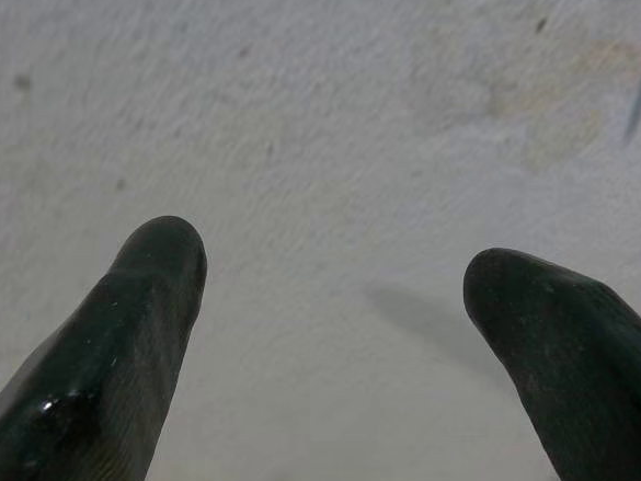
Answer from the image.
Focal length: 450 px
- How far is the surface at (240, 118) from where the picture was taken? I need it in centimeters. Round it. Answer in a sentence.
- The surface at (240, 118) has a depth from the camera of 12 centimeters.
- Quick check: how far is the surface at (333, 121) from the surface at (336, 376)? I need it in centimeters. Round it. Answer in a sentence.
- Between the surface at (333, 121) and the surface at (336, 376), the distance is 12 centimeters.
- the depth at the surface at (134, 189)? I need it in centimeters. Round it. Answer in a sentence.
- The distance from the camera to the surface at (134, 189) is 12 centimeters.
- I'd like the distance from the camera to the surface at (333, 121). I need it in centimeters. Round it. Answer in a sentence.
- The distance from the camera to the surface at (333, 121) comes out to 13 centimeters.
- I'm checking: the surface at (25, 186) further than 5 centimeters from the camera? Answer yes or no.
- Yes
